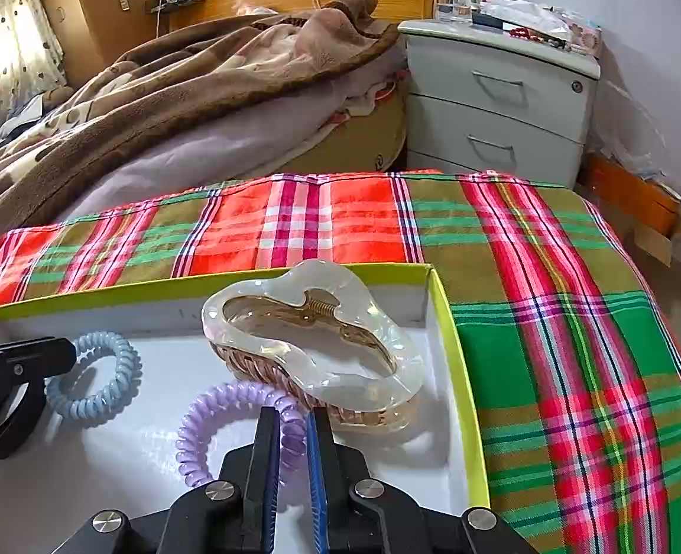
Which of point (242,286) and point (476,124) is the camera farther from?
point (476,124)
Which of point (228,548) and point (54,396) is the camera farther from?
point (54,396)
Give the depth of point (559,385) relative to the camera. Answer in centimeters.
14.0 cm
Find the distance between point (408,444) and the camera. Answer in centimeters.
12.7 cm
please estimate depth for point (442,452)
Answer in centimeters.
12.3 cm
Point (54,396) from point (242,286), distance? Answer in centimeters.
12.0 cm
